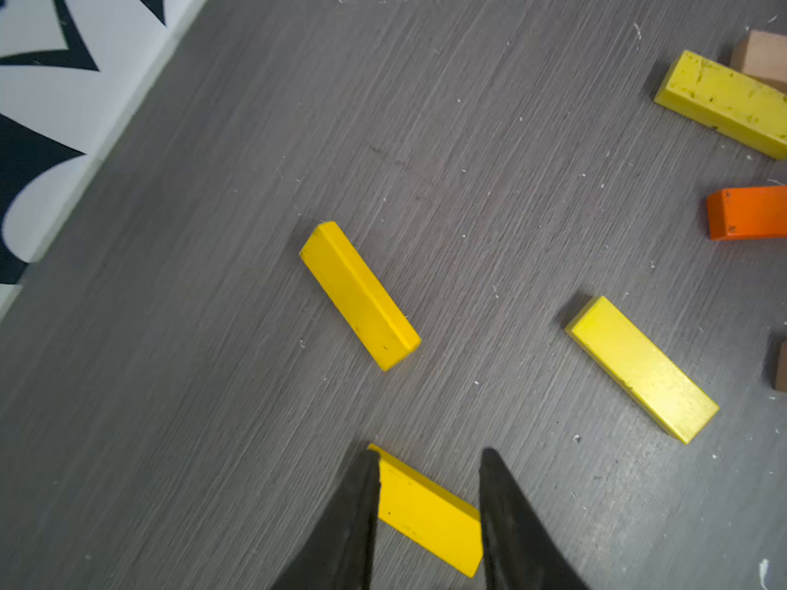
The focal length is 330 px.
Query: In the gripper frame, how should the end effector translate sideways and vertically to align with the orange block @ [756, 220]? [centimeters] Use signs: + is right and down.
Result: 20.4, -3.0
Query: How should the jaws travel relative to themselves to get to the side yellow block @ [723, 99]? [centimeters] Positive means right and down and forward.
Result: 19.3, -9.2, 17.5
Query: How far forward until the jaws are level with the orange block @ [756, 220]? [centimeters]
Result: 13.3
